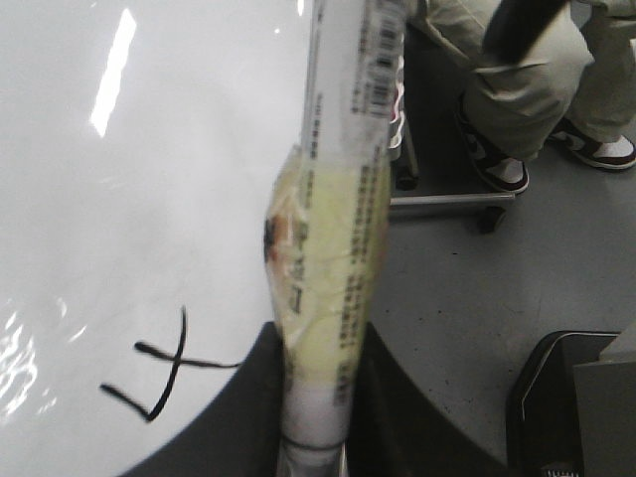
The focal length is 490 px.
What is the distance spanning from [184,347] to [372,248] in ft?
0.515

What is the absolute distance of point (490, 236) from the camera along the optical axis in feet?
3.771

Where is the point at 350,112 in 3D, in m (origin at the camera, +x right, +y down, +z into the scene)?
(0.005, -0.018, 0.083)

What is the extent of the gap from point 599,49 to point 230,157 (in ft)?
2.945

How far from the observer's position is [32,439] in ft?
0.582

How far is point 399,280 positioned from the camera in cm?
113.7

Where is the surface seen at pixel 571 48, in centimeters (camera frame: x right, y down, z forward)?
(41.0, -27.6, 80.2)

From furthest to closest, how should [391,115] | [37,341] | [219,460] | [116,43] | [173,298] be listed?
[116,43]
[173,298]
[37,341]
[391,115]
[219,460]

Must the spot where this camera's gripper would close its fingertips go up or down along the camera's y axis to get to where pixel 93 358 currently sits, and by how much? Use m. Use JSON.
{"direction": "down", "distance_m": 0.023}

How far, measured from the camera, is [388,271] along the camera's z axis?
3.789 ft

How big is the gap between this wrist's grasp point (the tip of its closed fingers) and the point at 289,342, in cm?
2.4

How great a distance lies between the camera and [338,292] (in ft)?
0.298

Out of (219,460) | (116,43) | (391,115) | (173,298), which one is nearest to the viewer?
(219,460)

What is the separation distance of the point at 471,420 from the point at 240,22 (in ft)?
2.969

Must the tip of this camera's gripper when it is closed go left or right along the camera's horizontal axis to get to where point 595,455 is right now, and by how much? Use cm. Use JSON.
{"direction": "right", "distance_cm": 40.3}

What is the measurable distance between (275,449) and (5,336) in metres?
0.150

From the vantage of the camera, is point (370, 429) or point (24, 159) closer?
point (370, 429)

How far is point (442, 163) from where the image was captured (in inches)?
48.90

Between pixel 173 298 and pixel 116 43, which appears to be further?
pixel 116 43

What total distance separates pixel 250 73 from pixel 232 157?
0.063m

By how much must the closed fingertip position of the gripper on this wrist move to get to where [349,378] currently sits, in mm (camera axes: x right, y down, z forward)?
(6, -2, -21)

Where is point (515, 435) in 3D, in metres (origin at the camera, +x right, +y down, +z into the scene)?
(0.351, 0.387, 0.884)

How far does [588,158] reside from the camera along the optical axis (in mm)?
1197

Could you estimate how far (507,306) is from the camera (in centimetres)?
106.7

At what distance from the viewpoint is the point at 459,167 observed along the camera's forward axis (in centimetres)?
122.7

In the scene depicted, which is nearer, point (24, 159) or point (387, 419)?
point (387, 419)

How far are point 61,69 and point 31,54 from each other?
0.042 feet
